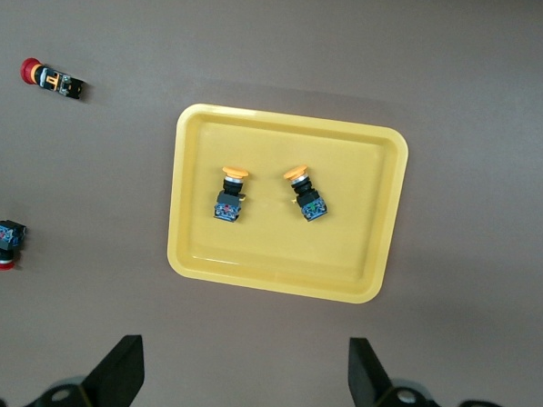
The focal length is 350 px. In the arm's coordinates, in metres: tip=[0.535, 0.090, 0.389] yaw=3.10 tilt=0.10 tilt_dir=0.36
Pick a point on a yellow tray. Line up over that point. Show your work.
Yellow tray: pixel (330, 257)
Going straight down, the gripper lands at: (288, 217)
Gap right in the image ≈ 0.067 m
Gap up in the image ≈ -0.065 m
Image right, in the arm's axes = (cos(yaw), sin(yaw)) = (cos(3.10), sin(3.10)) = (-0.999, 0.042)
Image up, in the arm's axes = (-sin(yaw), cos(yaw)) = (-0.042, -0.999)
Move = gap right × image right + gap up × image up = 0.067 × (-0.999, 0.042) + (-0.065) × (-0.042, -0.999) = (-0.064, 0.068) m
Goal = tip + move = (0.535, 0.090) + (-0.064, 0.068) = (0.471, 0.158) m
Distance to move = √((-0.064)² + 0.068²) = 0.093 m
Lined up before moving (within 0.02 m)? 0.093 ≥ 0.02, so no
